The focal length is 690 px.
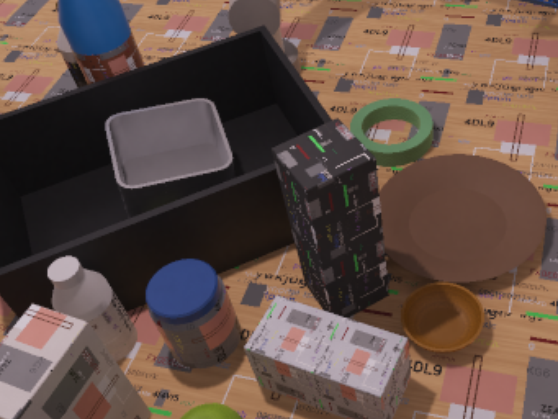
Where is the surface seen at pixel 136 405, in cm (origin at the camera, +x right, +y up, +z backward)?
(-13.5, -18.6, -66.9)

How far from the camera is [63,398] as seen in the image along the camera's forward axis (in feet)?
1.876

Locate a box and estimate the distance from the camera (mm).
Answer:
(334, 216), 618 mm

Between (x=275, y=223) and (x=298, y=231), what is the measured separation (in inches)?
4.23

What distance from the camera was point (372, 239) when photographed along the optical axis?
664 mm

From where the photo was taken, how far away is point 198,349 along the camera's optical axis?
688 mm

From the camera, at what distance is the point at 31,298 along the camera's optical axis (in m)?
0.728

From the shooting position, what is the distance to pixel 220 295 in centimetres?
68.0

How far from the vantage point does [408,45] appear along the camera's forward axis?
1044 mm

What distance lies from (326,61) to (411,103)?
18.9 centimetres

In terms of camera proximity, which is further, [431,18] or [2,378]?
[431,18]

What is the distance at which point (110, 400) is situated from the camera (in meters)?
0.630

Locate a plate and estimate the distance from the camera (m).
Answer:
[460, 218], 0.790 m

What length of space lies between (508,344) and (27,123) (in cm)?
62.1

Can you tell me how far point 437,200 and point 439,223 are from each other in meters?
0.037

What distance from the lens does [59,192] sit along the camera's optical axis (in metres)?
0.943

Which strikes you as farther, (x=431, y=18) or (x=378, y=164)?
(x=431, y=18)

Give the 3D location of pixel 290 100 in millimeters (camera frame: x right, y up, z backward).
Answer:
(16, 138, -897)
